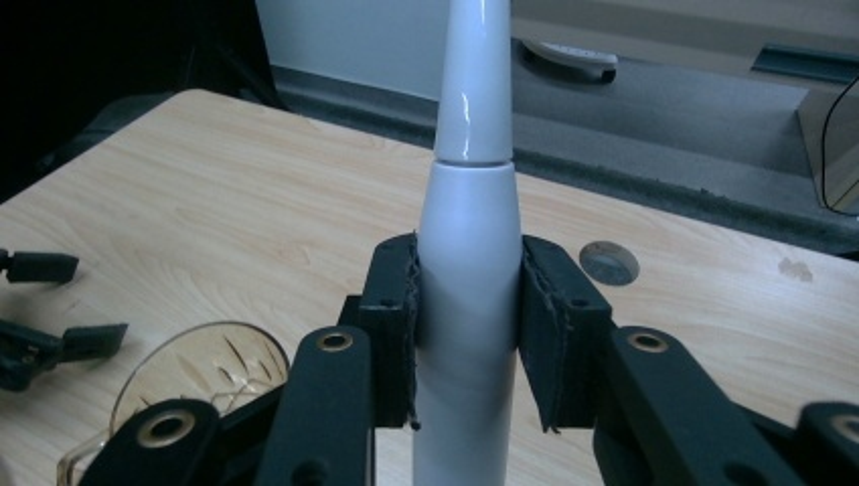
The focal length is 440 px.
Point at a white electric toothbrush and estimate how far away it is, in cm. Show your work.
Location: (469, 235)
Edges: (418, 242), (519, 244)
Size in pixels = √((519 − 418)² + (244 − 242)²) = 101 px
Real size ≈ 2.1 cm
Distance = focal length × real size ÷ size in pixels = 440 × 2.1 ÷ 101 = 9.1 cm
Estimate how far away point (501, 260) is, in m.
0.09
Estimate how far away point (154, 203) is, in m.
0.42
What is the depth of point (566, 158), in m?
1.36
